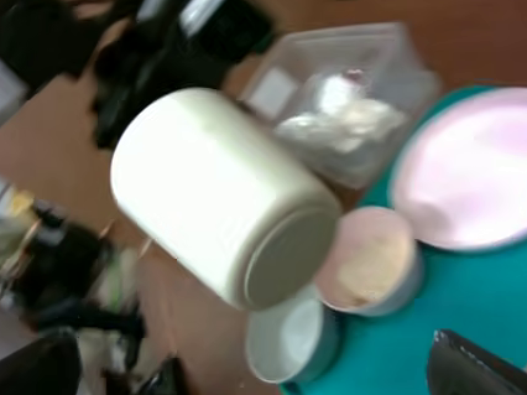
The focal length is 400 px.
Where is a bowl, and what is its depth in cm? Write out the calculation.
Location: (293, 329)
Edges: (247, 362), (336, 321)
Span in the image = sqrt((336 - 247)**2 + (362 - 321)**2) = 98 px
Actual span ~ 11.5 cm
Depth = focal length * actual span / span in the image = 400 * 11.5 / 98 = 46.9 cm
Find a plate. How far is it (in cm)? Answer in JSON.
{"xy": [494, 171], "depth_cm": 40.4}
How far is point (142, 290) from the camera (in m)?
0.87
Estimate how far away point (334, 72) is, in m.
0.73
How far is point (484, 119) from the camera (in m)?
0.44
